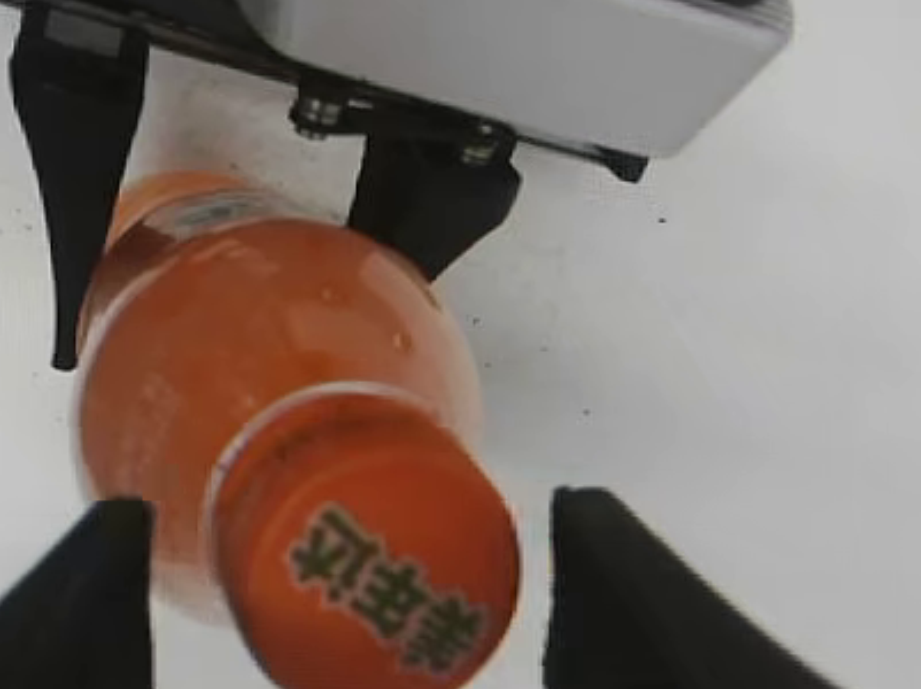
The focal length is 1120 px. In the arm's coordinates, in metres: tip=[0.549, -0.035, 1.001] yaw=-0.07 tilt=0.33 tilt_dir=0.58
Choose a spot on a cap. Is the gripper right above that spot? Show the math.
Cap: pixel (368, 577)
Where the gripper would land: (357, 584)
Gap right in the image ≈ -0.002 m
Gap up in the image ≈ 0.006 m
Image right, in the arm's axes = (cos(yaw), sin(yaw)) = (cos(-0.07), sin(-0.07)) = (0.998, -0.070)
Image up, in the arm's axes = (-sin(yaw), cos(yaw)) = (0.070, 0.998)
Move = gap right × image right + gap up × image up = -0.002 × (0.998, -0.070) + 0.006 × (0.070, 0.998) = (-0.002, 0.006) m
Goal = tip + move = (0.549, -0.035) + (-0.002, 0.006) = (0.547, -0.029) m
Length of the move = √((-0.002)² + 0.006²) = 0.006 m
Lined up (within 0.02 m)? 0.006 < 0.02, so yes
